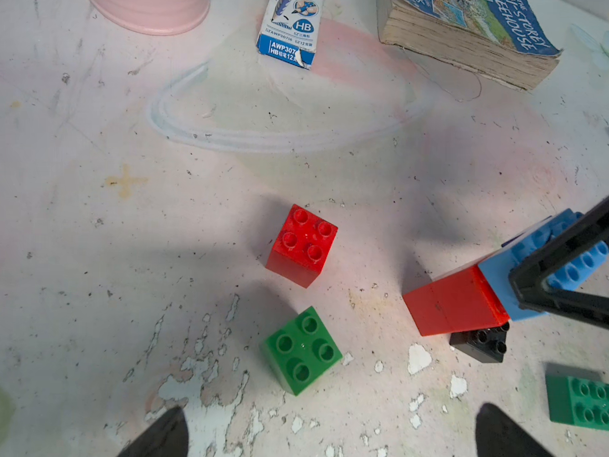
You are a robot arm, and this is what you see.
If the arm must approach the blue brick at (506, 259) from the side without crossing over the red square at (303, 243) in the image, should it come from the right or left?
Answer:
right
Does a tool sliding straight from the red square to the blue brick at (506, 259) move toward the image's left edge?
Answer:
no
